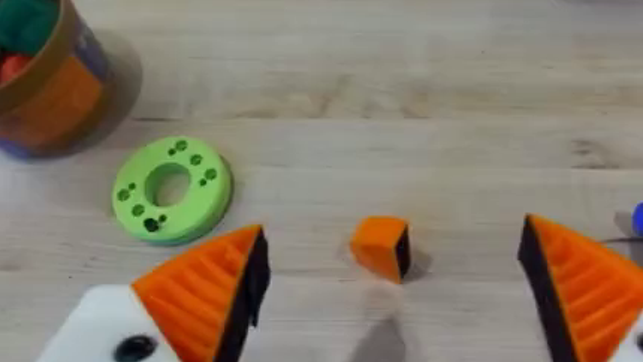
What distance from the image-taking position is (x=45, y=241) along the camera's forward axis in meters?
0.465

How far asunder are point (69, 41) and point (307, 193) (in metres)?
0.210

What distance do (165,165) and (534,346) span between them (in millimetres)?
313

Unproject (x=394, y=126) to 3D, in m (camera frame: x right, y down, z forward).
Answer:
(0.061, -0.046, 0.455)

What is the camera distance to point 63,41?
0.427 meters

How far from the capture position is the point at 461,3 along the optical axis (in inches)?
19.50

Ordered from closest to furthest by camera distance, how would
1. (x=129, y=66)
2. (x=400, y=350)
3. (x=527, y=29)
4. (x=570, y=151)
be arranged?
1. (x=400, y=350)
2. (x=570, y=151)
3. (x=527, y=29)
4. (x=129, y=66)

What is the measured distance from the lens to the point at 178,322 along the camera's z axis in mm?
135

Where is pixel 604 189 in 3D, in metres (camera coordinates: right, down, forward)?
(0.220, 0.006, 0.402)

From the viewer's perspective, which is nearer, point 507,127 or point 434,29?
point 507,127

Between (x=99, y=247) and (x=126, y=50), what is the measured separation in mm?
192

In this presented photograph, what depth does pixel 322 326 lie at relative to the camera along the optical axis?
0.399m

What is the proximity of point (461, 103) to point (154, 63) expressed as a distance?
0.922ft

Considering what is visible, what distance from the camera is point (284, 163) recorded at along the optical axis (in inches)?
18.03

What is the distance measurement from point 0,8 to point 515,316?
1.442ft

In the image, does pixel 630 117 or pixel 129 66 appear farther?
pixel 129 66

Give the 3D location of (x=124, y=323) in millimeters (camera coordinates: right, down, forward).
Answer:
(-44, 33, 130)

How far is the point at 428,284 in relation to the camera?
1.302 feet

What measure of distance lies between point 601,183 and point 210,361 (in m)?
0.374

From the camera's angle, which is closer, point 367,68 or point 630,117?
point 630,117

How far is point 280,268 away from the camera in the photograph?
422mm

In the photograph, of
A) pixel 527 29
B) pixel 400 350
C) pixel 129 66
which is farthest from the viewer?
pixel 129 66

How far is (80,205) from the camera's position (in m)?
0.474
